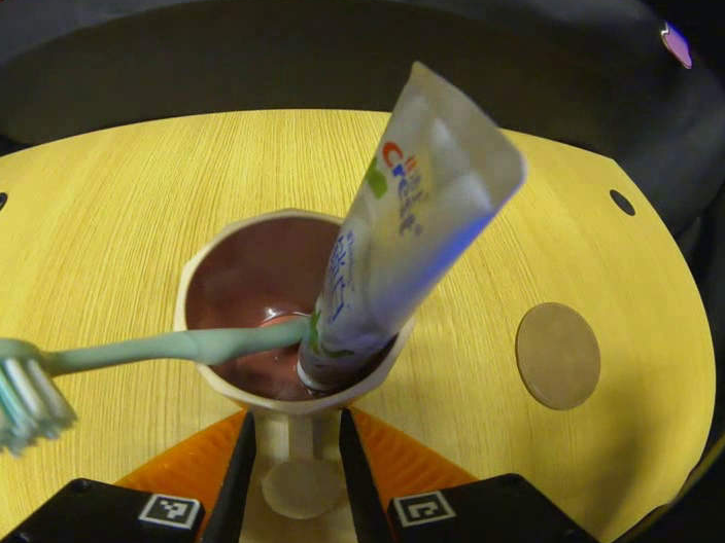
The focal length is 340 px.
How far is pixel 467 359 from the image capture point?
0.182m

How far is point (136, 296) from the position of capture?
16.7 cm

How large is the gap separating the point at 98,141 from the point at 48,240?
160 mm

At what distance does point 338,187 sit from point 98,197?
0.672 feet

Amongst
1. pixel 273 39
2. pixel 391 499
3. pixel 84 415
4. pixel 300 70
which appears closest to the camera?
pixel 391 499

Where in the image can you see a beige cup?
(222, 244)

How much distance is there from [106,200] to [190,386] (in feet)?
0.633

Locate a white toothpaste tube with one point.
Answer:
(408,223)

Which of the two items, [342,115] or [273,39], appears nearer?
[273,39]

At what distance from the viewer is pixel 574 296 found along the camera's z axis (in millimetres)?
224

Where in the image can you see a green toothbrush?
(130,349)

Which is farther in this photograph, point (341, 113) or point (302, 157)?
point (341, 113)

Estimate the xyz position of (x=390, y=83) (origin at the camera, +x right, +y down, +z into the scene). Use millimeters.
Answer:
(38, -215, 284)

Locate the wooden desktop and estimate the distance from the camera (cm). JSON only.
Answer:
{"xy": [78, 213], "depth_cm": 19.3}

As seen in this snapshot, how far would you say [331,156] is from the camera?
26.9 centimetres

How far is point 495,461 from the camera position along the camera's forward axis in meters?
0.149

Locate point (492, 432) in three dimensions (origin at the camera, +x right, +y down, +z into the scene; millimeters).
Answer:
(80, 102, 159)

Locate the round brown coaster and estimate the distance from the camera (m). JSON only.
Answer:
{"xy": [557, 355], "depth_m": 0.192}

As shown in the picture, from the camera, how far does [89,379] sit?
131 millimetres

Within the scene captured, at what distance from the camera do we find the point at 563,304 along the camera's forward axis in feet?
0.712

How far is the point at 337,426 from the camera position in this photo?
0.485 feet

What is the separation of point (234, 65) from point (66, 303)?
0.893 ft
